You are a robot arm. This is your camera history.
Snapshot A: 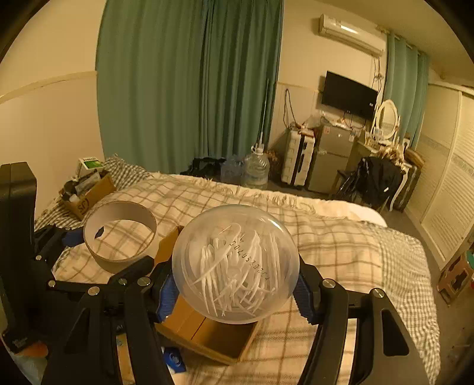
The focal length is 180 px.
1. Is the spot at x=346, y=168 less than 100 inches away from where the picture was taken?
Yes
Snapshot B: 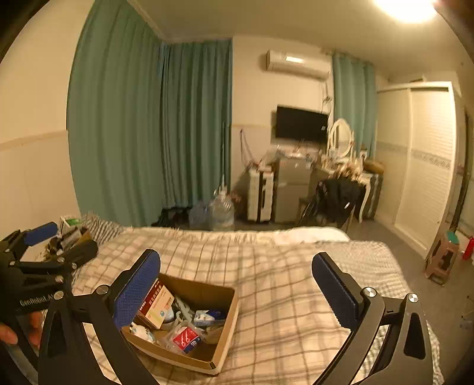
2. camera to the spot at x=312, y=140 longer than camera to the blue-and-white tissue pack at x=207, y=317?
Yes
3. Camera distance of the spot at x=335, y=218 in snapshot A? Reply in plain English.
Roughly 20.5 inches from the viewpoint.
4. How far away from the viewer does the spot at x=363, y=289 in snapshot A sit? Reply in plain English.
Maybe 10.8 inches.
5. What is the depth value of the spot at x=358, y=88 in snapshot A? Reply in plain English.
It's 59.5 inches away.
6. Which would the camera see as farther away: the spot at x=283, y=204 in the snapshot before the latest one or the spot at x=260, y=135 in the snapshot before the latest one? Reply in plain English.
The farther one is the spot at x=260, y=135 in the snapshot before the latest one.
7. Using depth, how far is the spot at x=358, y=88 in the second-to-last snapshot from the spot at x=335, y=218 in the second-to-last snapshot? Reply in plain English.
About 80.5 inches apart.
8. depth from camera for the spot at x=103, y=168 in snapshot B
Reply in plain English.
Approximately 41.8 inches.
